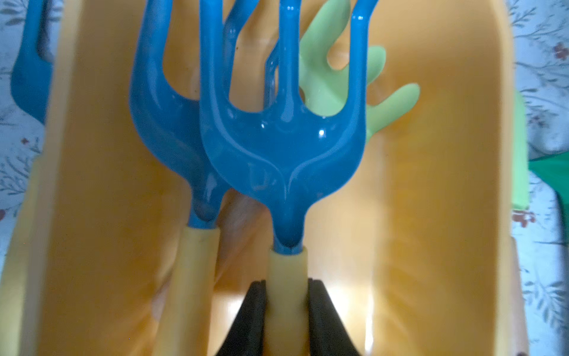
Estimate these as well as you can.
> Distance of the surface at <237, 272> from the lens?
Approx. 12.7 centimetres
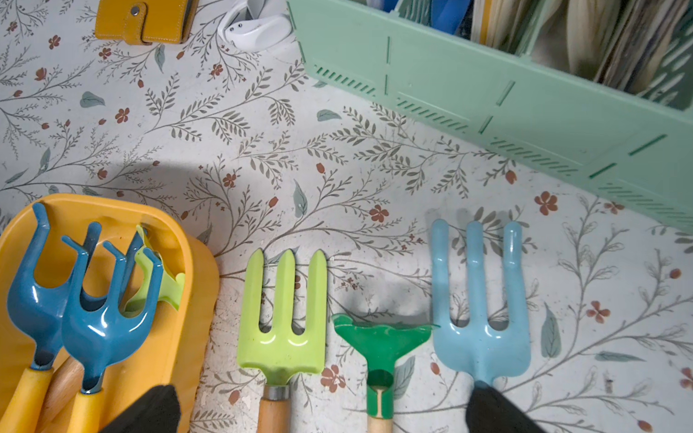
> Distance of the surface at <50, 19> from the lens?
Approx. 35.8 centimetres
